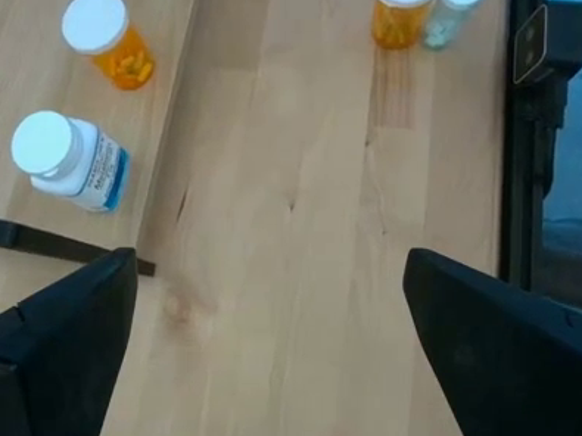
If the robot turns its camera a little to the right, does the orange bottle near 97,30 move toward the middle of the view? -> no
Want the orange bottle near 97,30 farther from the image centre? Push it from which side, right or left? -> right
